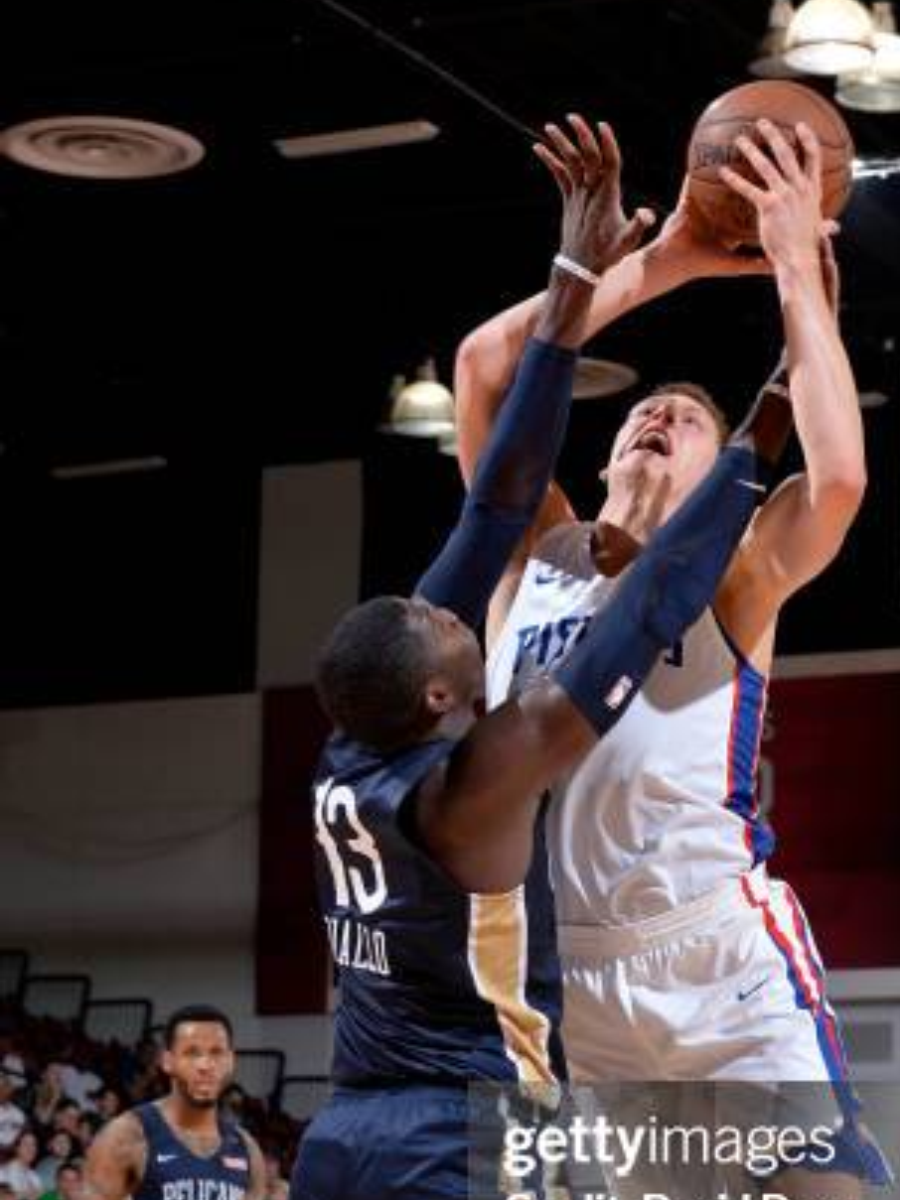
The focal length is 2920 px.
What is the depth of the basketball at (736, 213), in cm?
532.4
